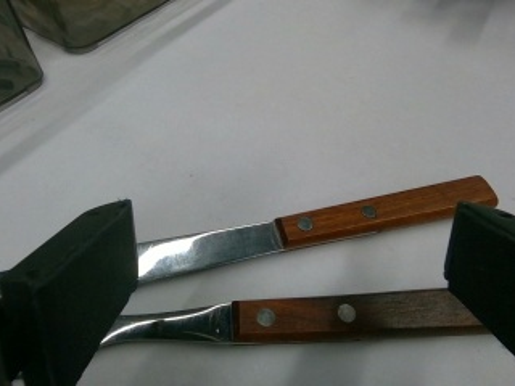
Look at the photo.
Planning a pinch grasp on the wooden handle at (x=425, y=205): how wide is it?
1.3 cm
